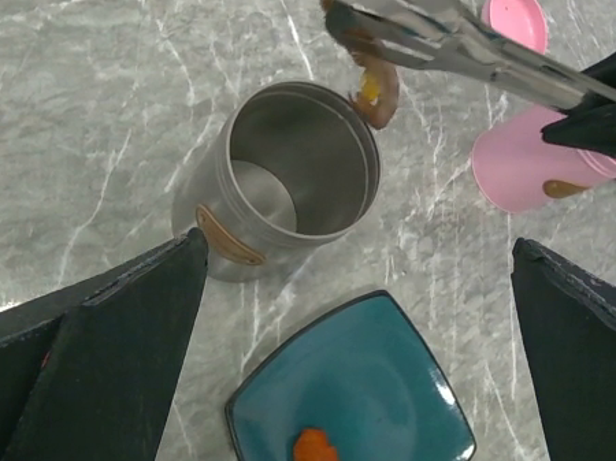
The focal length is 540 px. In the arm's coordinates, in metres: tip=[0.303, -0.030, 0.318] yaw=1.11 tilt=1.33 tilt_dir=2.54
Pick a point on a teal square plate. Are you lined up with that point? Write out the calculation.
Teal square plate: pixel (357, 375)
Going straight down, the gripper lands at: (165, 351)
Gap right in the image: about 0.155 m
Gap up in the image: about -0.009 m
Image right, in the arm's axes = (cos(yaw), sin(yaw)) = (cos(1.11), sin(1.11)) = (0.445, 0.896)
Image up, in the arm's axes = (-sin(yaw), cos(yaw)) = (-0.896, 0.445)
Move = gap right * image right + gap up * image up = 0.155 * (0.445, 0.896) + (-0.009) * (-0.896, 0.445) = (0.077, 0.135) m
Target = tip + move = (0.303, -0.030) + (0.077, 0.135) = (0.380, 0.105) m
Length of the move = sqrt(0.077^2 + 0.135^2) = 0.155 m
Lined up (within 0.02 m)? 0.155 >= 0.02, so no
